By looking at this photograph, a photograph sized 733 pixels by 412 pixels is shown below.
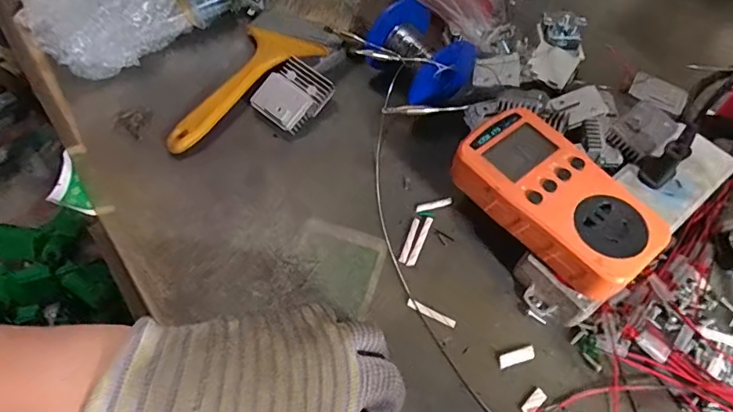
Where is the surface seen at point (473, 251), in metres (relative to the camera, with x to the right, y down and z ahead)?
(0.076, 0.032, 0.339)

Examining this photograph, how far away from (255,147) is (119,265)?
5.01 inches

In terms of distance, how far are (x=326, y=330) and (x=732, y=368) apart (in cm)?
26.4

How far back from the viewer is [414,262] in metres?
0.333

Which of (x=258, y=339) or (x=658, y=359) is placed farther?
(x=658, y=359)

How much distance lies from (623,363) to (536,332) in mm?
55

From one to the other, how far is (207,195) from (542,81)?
0.280 m

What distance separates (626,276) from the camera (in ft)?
0.877

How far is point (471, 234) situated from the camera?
345 millimetres

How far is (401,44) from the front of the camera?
0.382m

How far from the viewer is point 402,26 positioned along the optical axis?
39.6 centimetres

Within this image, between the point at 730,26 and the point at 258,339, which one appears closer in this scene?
the point at 258,339

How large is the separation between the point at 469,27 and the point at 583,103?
0.115 m

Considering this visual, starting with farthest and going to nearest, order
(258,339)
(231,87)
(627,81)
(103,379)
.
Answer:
(627,81), (231,87), (258,339), (103,379)

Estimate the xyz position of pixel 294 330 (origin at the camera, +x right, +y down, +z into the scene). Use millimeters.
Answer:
(-36, 63, 241)

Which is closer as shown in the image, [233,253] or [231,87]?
[233,253]

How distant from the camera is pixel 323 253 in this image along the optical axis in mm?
335

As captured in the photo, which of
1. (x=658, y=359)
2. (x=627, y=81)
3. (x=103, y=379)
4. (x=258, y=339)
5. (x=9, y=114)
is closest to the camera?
(x=103, y=379)

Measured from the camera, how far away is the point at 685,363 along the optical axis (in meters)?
0.303

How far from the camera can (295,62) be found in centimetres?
38.9

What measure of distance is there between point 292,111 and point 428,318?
0.615 ft

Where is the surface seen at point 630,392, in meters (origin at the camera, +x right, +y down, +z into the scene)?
(0.165, 0.116, 0.299)

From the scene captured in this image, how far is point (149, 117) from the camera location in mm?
383
